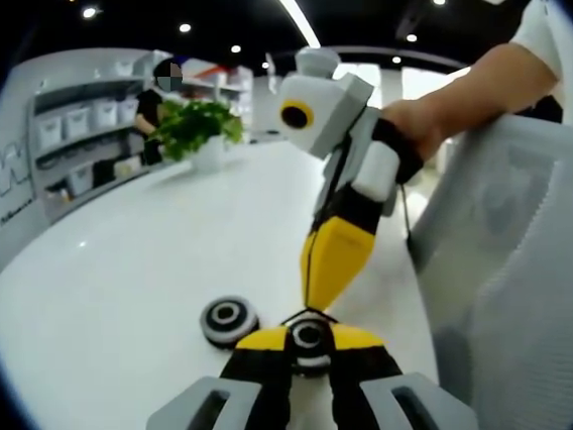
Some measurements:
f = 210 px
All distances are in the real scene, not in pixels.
need distance point <446, 213> to point <443, 299>

9.9 cm

Which one's further back, point <432, 387> or point <312, 367>?

point <312, 367>

What's the range from the camera to point <443, 299>?

15.6 cm

Give me the depth of point <435, 81>.

340.0 cm

what depth is point <373, 308> at

14.8 cm

If you measured from the camera, would point <202, 84> or point <446, 213> be closer?

point <446, 213>

